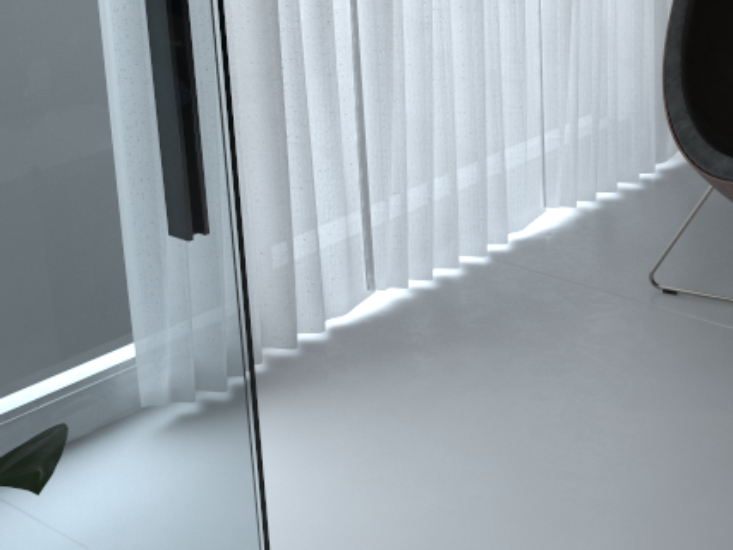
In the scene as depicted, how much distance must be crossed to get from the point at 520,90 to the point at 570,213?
426 millimetres

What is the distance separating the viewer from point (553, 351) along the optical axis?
3047mm

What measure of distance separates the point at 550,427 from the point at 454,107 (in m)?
0.85

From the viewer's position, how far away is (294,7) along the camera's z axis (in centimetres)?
290

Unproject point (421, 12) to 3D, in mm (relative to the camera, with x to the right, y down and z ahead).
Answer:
(116, -552, 3161)

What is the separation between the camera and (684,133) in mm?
2869

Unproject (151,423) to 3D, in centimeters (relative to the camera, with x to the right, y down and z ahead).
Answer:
(-19, 13, 137)

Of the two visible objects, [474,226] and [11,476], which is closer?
[11,476]

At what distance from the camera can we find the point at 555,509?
8.25ft

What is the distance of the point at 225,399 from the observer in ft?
4.69

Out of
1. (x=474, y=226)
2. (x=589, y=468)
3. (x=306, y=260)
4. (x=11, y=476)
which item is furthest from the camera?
(x=474, y=226)

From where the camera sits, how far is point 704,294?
3.23 m

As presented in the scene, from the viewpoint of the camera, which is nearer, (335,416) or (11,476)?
(11,476)

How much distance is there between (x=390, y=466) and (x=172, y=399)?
133cm

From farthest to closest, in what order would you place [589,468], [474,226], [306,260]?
[474,226] > [306,260] > [589,468]

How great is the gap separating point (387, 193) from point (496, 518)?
92 centimetres

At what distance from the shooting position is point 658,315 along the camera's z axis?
317 centimetres

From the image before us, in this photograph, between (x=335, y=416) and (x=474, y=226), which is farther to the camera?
(x=474, y=226)

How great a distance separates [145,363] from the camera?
1.35m

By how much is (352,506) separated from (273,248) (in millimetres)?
656

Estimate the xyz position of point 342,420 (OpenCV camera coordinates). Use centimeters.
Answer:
(-4, 26, 284)

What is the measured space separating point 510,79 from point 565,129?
282mm

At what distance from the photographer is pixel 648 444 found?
8.82ft
